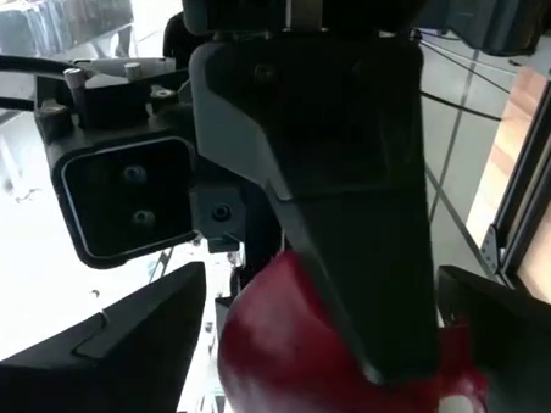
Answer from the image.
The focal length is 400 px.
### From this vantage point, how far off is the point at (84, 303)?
3424 mm

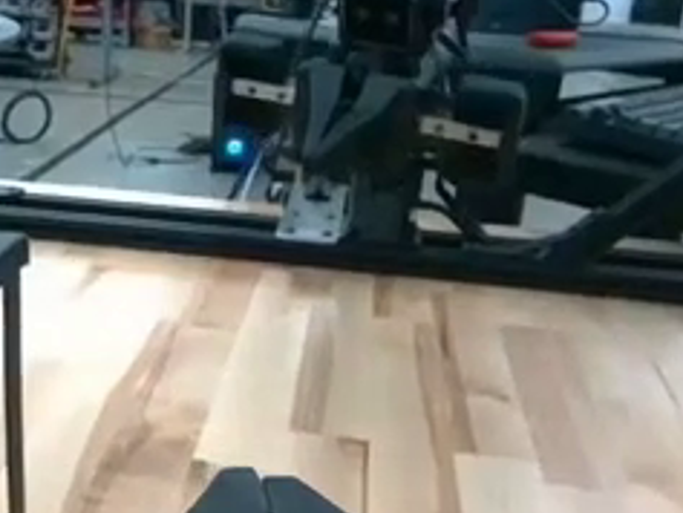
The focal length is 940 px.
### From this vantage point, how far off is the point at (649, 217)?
659 mm

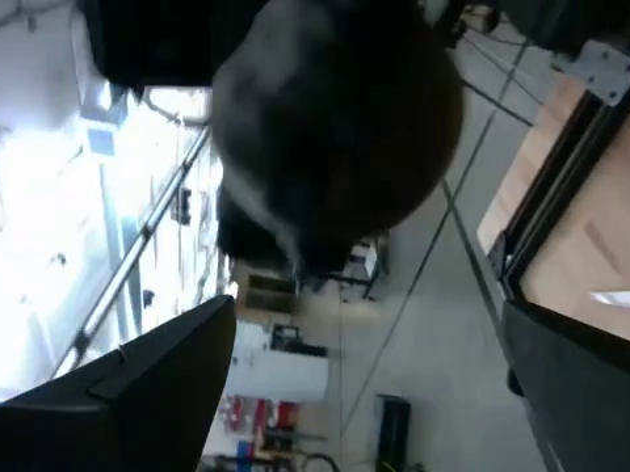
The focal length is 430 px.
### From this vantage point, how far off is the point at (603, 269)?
473 mm

